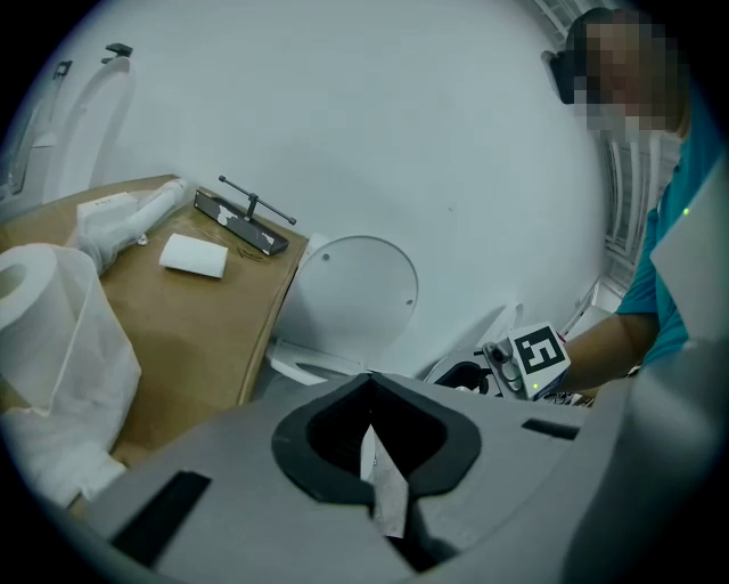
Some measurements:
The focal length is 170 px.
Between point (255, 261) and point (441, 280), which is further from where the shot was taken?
Point (441, 280) lies farther out.
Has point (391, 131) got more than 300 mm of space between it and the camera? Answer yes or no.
yes
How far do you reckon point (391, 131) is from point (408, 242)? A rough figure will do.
Straight line: 400 mm.
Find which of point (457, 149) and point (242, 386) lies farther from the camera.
Probably point (457, 149).
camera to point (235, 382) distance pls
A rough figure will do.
Approximately 145 mm.
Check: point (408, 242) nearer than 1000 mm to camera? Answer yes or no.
yes
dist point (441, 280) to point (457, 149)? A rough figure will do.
Just about 553 mm.
